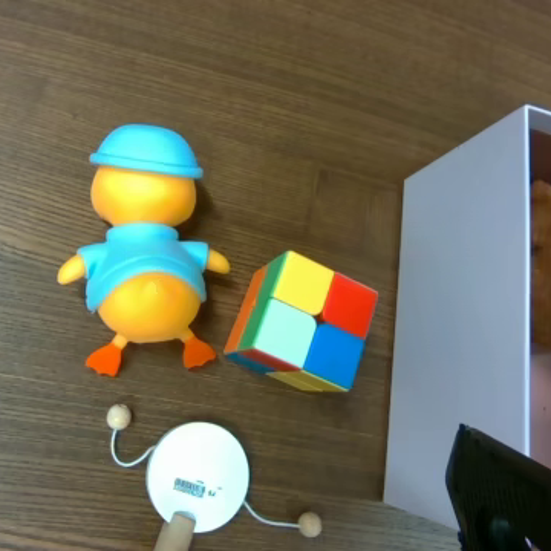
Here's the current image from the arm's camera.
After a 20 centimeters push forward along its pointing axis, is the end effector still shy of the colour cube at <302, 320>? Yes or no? No
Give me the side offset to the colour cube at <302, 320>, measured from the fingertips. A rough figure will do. 4 centimeters right
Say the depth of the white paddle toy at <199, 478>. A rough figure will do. 24 centimeters
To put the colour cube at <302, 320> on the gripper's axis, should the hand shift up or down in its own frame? Down
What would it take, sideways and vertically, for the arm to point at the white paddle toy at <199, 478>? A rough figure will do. 1 centimeter left, then 12 centimeters down
